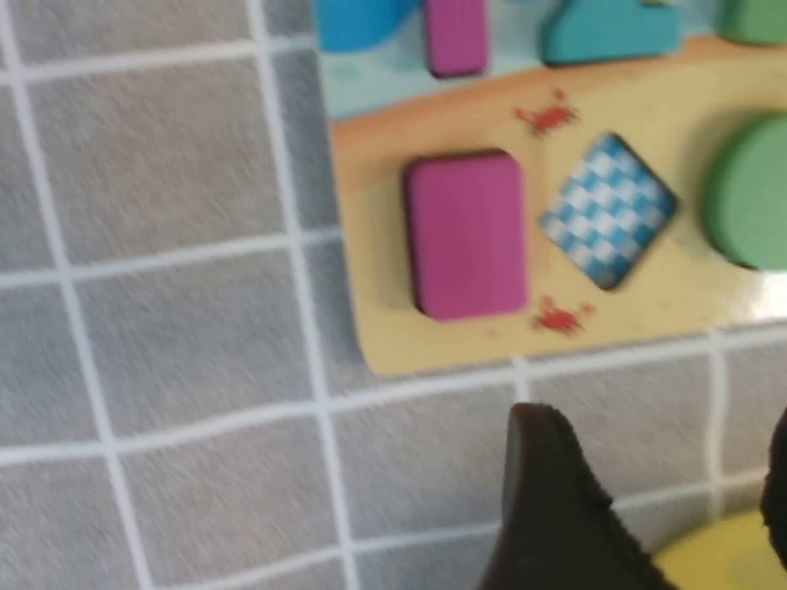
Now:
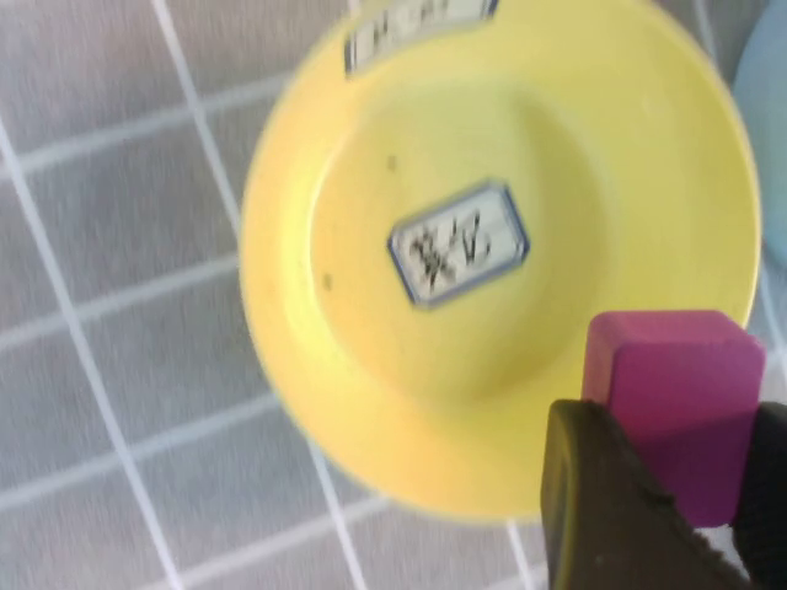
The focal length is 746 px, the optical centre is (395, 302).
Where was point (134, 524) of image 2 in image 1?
out of view
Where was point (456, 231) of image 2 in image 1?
out of view
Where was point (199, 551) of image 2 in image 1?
out of view
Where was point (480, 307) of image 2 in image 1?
out of view
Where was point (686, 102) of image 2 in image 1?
out of view
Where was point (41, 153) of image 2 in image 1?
[378, 543]
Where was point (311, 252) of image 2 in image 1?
out of view
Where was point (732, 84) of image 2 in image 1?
out of view
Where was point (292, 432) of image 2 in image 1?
out of view
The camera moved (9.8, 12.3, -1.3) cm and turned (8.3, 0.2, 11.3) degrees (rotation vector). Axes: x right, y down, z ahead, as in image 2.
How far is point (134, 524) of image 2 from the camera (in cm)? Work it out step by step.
Match in image 1: out of view, so can't triangulate
Depth by eye: about 20.3 cm
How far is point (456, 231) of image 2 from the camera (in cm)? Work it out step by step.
Match in image 1: out of view, so can't triangulate
Depth by eye: about 20.6 cm
